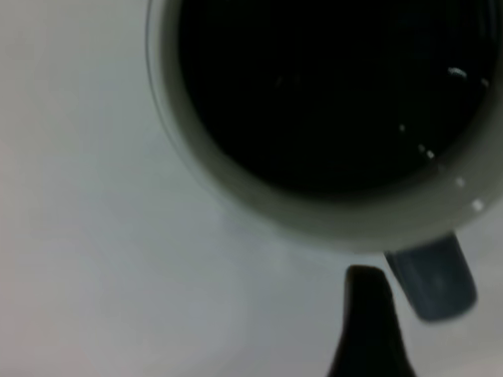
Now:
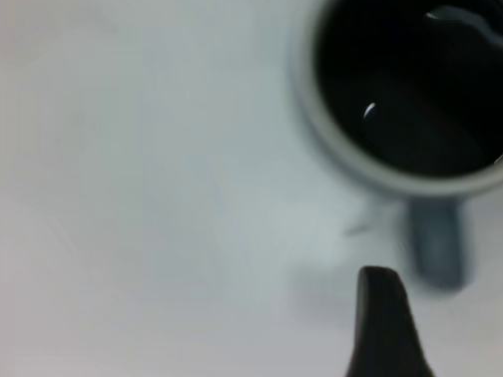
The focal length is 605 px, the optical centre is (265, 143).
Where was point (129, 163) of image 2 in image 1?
out of view
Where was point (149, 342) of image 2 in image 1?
out of view
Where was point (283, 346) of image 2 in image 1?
out of view
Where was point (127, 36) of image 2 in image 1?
out of view
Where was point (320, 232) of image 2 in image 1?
out of view
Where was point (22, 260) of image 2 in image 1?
out of view
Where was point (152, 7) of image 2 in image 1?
out of view
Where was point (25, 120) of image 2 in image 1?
out of view
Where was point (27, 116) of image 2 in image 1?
out of view
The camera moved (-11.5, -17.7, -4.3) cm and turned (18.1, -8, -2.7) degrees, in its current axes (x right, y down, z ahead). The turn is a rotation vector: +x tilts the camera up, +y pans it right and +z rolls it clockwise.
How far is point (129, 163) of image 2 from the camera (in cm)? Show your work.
In image 1: out of view, so can't triangulate
Depth by eye ≈ 30.0 cm
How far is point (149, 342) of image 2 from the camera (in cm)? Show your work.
In image 1: out of view, so can't triangulate
Depth by eye ≈ 29.8 cm
